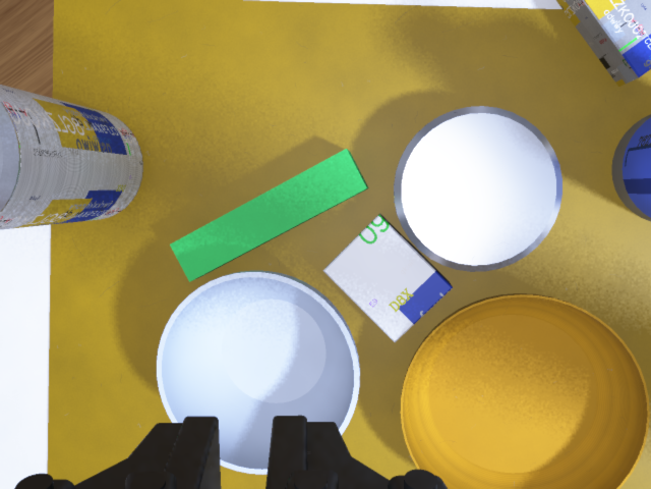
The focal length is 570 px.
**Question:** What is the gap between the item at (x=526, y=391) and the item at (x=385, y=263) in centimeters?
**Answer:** About 0.9 cm

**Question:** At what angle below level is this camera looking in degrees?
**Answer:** About 81 deg

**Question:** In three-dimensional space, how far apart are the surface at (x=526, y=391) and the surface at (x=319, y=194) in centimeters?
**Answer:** About 16.3 cm

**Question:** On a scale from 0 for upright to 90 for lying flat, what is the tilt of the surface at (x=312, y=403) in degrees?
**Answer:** About 41 deg

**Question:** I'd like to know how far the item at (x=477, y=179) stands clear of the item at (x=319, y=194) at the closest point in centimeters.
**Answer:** About 1.4 cm

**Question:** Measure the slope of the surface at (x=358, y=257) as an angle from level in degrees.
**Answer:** About 0 deg

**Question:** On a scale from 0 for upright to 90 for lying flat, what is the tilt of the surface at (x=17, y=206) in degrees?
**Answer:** About 0 deg

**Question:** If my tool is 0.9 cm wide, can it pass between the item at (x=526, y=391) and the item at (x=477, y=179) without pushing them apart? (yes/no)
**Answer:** Yes

